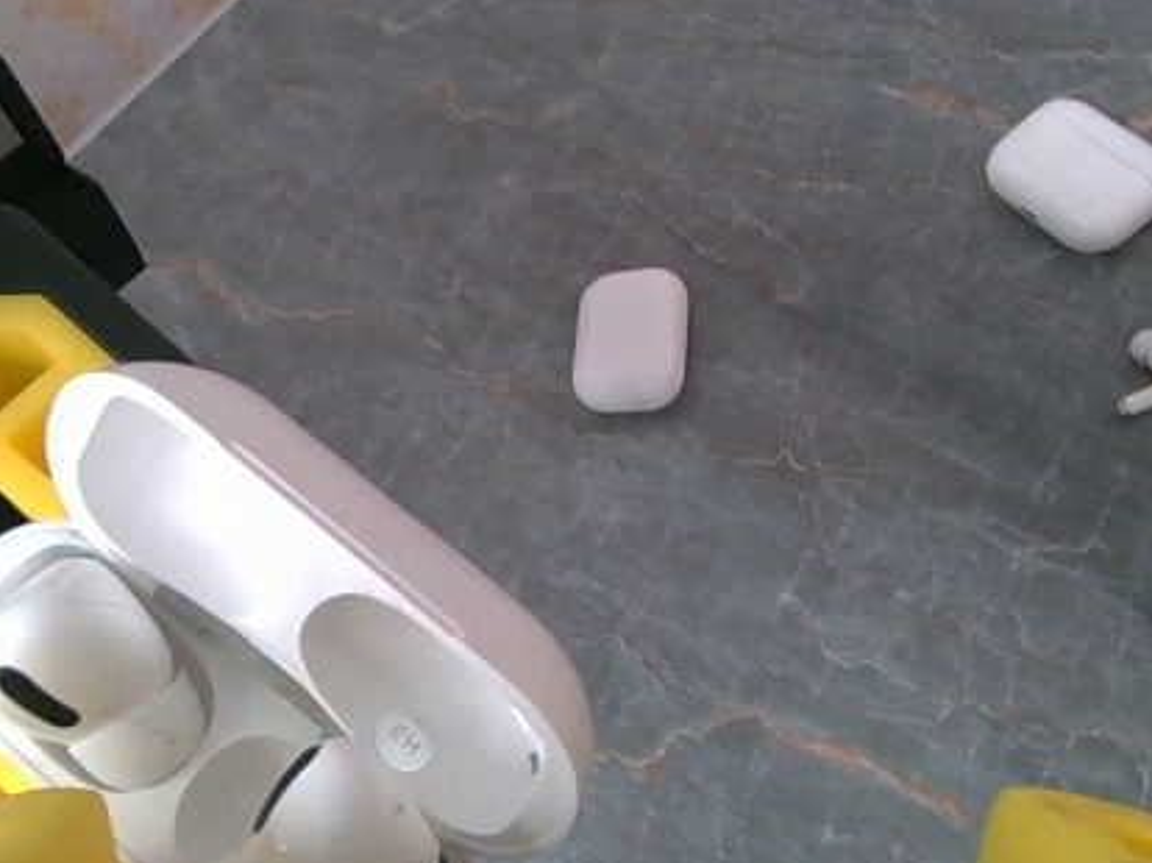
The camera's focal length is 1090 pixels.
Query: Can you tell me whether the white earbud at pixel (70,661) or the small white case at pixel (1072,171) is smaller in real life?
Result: the white earbud
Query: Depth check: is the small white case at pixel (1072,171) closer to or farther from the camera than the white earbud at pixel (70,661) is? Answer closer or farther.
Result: farther
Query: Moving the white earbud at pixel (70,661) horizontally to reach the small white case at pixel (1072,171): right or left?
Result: right
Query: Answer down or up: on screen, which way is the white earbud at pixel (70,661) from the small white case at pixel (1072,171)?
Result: down
